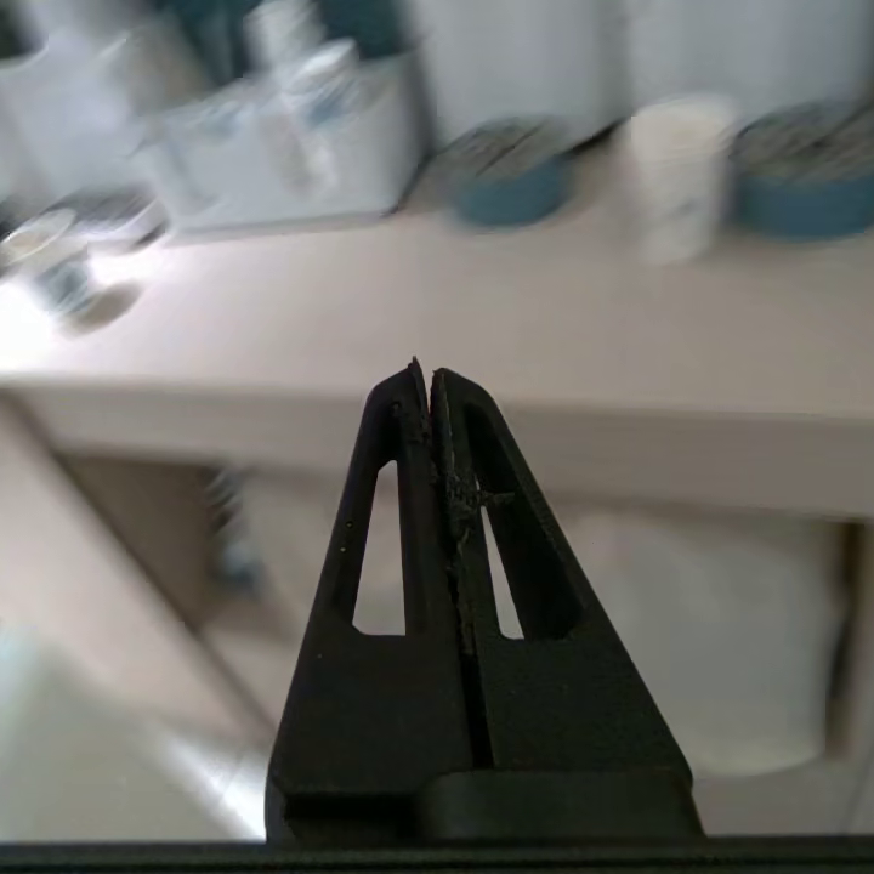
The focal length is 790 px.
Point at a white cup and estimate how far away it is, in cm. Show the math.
Position in the image: (680, 131)
Endpoints: (662, 262), (687, 96)
Size in pixels = sqrt((687 - 662)^2 + (262 - 96)^2) = 168 px
Actual size ≈ 12.1 cm
Depth = focal length * actual size / size in pixels = 790 * 12.1 / 168 = 56.9 cm
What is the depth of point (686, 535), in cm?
77.9
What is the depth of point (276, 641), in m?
1.076
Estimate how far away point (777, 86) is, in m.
0.625
